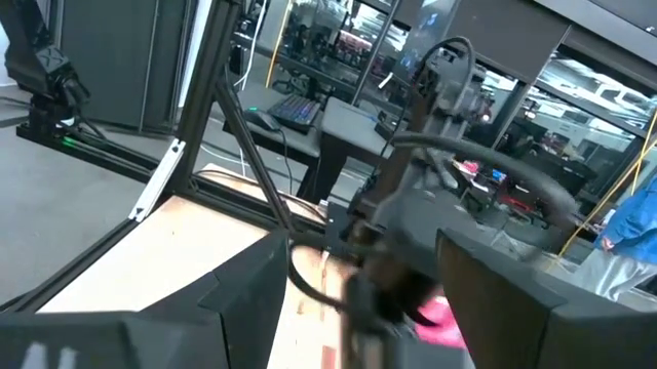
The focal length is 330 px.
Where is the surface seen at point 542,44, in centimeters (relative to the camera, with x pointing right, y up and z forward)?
(207.6, 141.9, 332.2)

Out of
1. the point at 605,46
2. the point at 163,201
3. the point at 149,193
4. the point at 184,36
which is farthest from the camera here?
the point at 605,46

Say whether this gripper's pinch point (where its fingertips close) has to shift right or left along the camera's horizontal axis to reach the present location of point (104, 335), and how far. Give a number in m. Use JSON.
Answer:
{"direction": "left", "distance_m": 0.035}

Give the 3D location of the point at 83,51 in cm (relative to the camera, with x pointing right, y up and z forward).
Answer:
(-168.5, 89.5, 220.4)

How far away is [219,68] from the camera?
54.0cm

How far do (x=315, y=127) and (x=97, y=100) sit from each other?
1.982 m

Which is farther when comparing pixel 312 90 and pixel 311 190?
pixel 312 90

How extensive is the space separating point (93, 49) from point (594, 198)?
3907 millimetres

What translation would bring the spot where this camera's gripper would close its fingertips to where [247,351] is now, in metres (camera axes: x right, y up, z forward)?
(-0.029, -0.017, -0.039)

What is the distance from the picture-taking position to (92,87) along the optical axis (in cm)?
227.5

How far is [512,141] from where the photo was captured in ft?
12.018

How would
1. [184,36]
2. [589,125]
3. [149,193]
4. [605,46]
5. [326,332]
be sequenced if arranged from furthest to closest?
[589,125] → [605,46] → [184,36] → [149,193] → [326,332]

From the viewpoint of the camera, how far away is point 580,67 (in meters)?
3.382

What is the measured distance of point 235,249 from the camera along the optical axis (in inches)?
21.73

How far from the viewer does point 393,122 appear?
1.317 meters

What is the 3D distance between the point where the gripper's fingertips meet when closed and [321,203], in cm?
70.0

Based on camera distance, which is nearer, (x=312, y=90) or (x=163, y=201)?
(x=163, y=201)

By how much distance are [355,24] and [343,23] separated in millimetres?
126

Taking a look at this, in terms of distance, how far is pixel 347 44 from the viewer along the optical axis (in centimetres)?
343.3

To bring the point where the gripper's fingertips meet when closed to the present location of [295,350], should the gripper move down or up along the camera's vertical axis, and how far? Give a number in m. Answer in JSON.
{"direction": "down", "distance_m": 0.193}

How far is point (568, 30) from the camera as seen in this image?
3.262m

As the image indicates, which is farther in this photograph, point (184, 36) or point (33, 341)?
point (184, 36)

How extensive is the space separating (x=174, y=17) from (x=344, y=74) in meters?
1.730

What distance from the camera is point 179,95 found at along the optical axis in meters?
2.566

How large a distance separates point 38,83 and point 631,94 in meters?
4.652

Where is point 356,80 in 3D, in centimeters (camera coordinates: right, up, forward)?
(22.3, 112.1, 355.1)

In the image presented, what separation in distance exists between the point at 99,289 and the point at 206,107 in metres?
0.314
